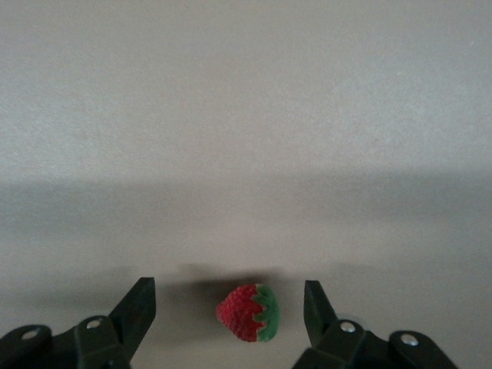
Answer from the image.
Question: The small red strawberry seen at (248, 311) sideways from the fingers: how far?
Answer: Right: 1.0 centimetres

